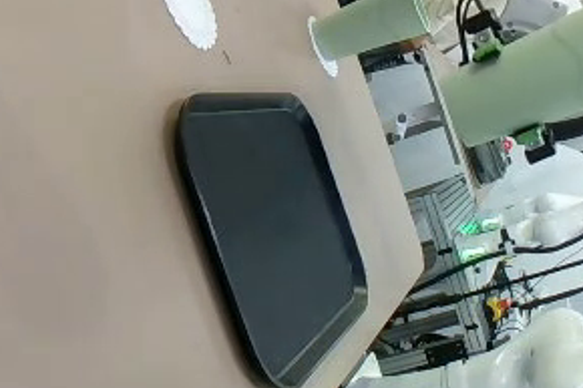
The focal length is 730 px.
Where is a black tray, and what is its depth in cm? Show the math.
Position in the image: (252, 155)
Endpoints: (229, 94), (321, 360)
Size in the image = √((321 - 229)² + (360 - 94)²) = 281 px
Physical size ≈ 27.8 cm
Depth = focal length · physical size / size in the image = 730 · 27.8 / 281 = 72.2 cm
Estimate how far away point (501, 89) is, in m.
0.590
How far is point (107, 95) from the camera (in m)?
0.502
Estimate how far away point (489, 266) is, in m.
2.428
